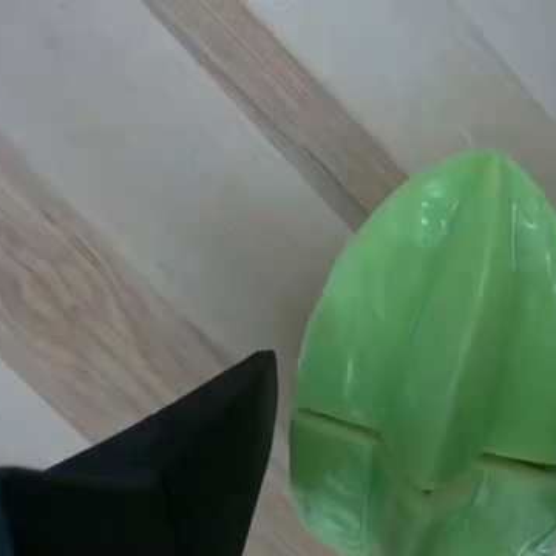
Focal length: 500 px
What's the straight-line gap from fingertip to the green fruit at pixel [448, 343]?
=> 0.035 metres
